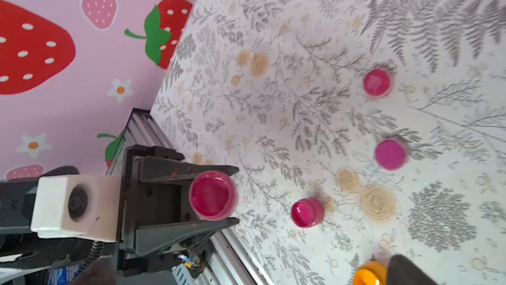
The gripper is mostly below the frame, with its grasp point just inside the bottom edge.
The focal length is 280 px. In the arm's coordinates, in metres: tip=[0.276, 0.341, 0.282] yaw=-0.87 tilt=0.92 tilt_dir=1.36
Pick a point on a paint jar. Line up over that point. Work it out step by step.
Paint jar: at (214, 190)
Spot straight below the gripper: (406, 214)
Gap right in the image ≈ -0.078 m
Gap up in the image ≈ 0.025 m
Image right, in the arm's axes = (cos(yaw), sin(yaw)) = (cos(-0.87), sin(-0.87)) = (0.645, -0.764)
Image up, in the arm's axes = (-sin(yaw), cos(yaw)) = (0.764, 0.645)
Move = gap right × image right + gap up × image up = -0.078 × (0.645, -0.764) + 0.025 × (0.764, 0.645) = (-0.031, 0.076) m
Goal = tip + move = (0.276, 0.341) + (-0.031, 0.076) = (0.245, 0.417) m
Length of the move = √((-0.031)² + 0.076²) = 0.082 m
Lined up to begin with (within 0.02 m)? 0.082 ≥ 0.02, so no
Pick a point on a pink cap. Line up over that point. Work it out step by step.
Pink cap: at (391, 150)
Spot straight below the gripper: (406, 214)
Gap right in the image ≈ -0.005 m
Gap up in the image ≈ 0.063 m
Image right, in the arm's axes = (cos(yaw), sin(yaw)) = (cos(-0.87), sin(-0.87)) = (0.645, -0.764)
Image up, in the arm's axes = (-sin(yaw), cos(yaw)) = (0.764, 0.645)
Move = gap right × image right + gap up × image up = -0.005 × (0.645, -0.764) + 0.063 × (0.764, 0.645) = (0.045, 0.044) m
Goal = tip + move = (0.276, 0.341) + (0.045, 0.044) = (0.321, 0.385) m
Length of the move = √(0.045² + 0.044²) = 0.063 m
Lined up to begin with (within 0.02 m)? 0.063 ≥ 0.02, so no
